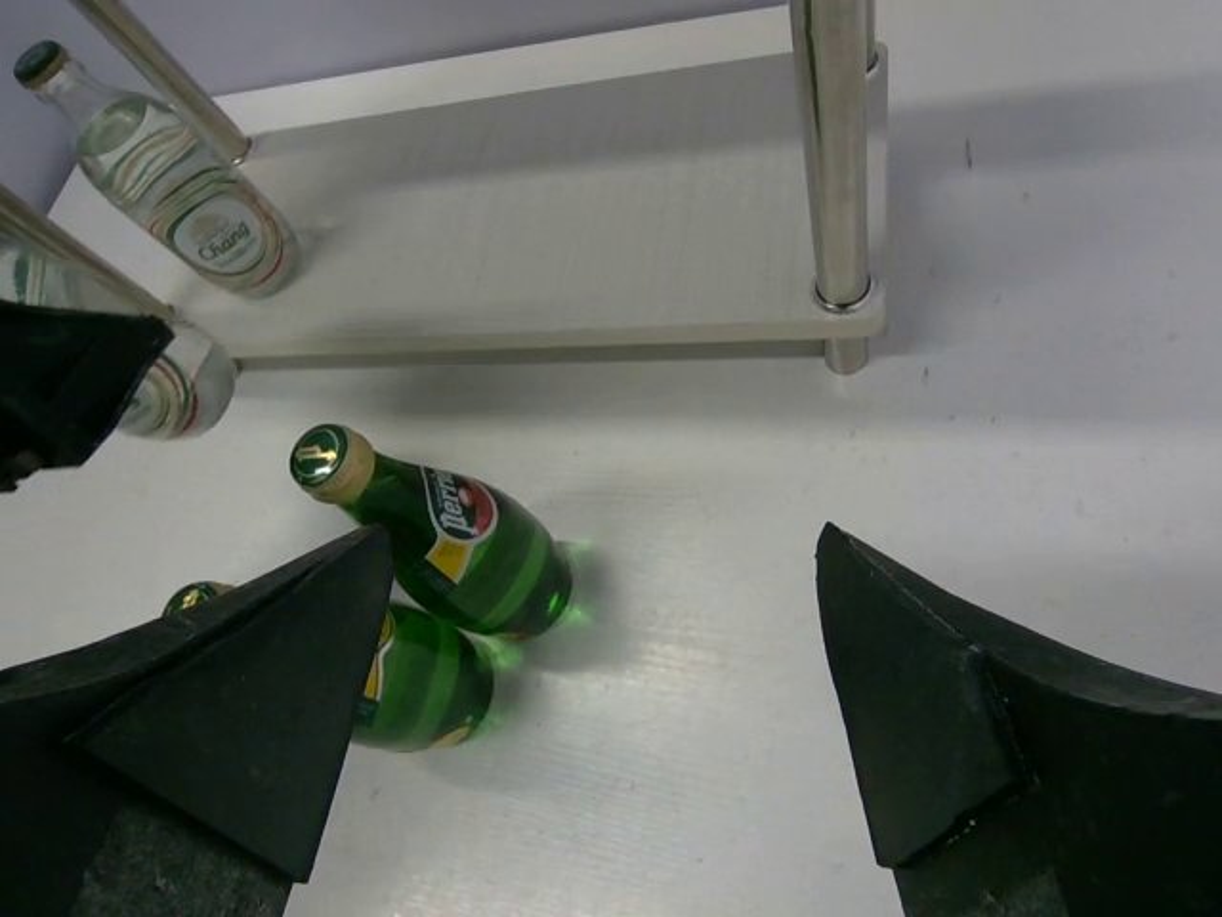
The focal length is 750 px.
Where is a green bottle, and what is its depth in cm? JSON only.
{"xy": [478, 562], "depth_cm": 33.2}
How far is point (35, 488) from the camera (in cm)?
58.8
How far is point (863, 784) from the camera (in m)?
0.117
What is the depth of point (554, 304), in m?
0.422
